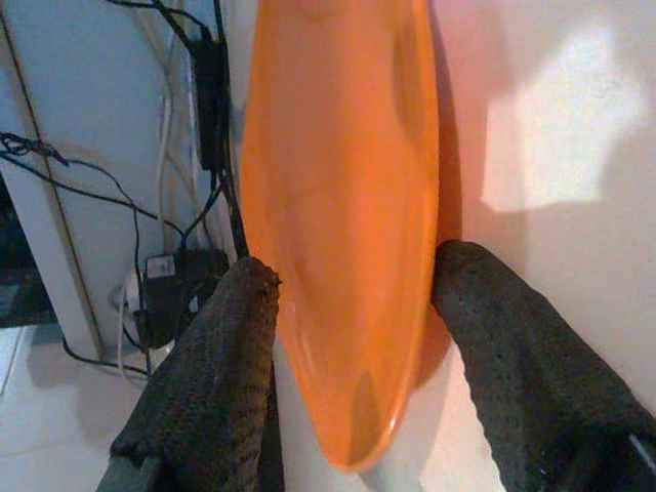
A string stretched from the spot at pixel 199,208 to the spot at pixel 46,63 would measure 21.8 cm.
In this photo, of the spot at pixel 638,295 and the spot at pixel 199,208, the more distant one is the spot at pixel 199,208.
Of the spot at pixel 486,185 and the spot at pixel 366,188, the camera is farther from the spot at pixel 366,188.
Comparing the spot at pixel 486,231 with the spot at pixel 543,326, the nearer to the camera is the spot at pixel 543,326.
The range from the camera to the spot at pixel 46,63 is 39.7 cm.
